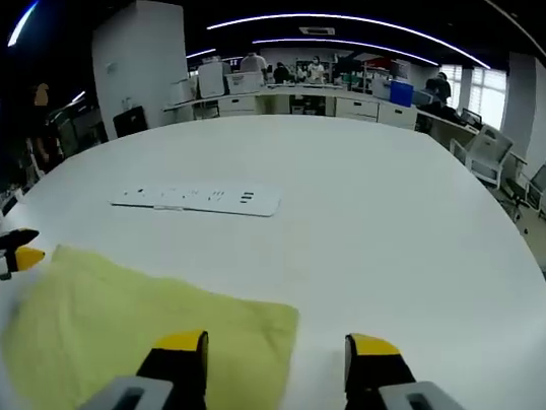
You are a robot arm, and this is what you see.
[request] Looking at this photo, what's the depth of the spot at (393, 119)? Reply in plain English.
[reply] In camera coordinates, the spot at (393, 119) has a depth of 168.3 centimeters.
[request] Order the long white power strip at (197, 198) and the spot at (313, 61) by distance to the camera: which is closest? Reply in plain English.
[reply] When the long white power strip at (197, 198) and the spot at (313, 61) are compared by distance to the camera, the closer is the long white power strip at (197, 198).
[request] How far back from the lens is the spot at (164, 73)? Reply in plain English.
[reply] The depth of the spot at (164, 73) is 223.8 centimeters.
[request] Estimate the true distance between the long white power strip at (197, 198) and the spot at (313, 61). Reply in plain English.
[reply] The segment joining the long white power strip at (197, 198) and the spot at (313, 61) has a length of 624.6 centimeters.
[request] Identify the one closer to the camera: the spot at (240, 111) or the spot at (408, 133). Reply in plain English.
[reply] Of the spot at (240, 111) and the spot at (408, 133), nearest the camera position is the spot at (408, 133).
